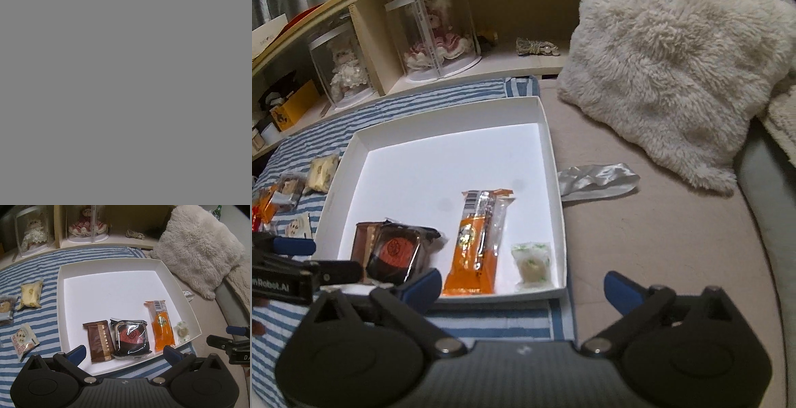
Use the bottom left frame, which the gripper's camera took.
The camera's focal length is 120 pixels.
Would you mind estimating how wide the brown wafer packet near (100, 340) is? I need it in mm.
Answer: 49 mm, roughly.
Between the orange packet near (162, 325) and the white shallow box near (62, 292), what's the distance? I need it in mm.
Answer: Straight line: 261 mm.
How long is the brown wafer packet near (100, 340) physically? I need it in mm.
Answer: 87 mm or so.
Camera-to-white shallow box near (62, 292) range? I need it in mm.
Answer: Its depth is about 261 mm.
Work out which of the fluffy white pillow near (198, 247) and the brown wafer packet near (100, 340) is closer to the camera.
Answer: The brown wafer packet sits closer.
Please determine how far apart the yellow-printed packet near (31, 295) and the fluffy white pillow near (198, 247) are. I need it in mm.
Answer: Estimated: 558 mm.
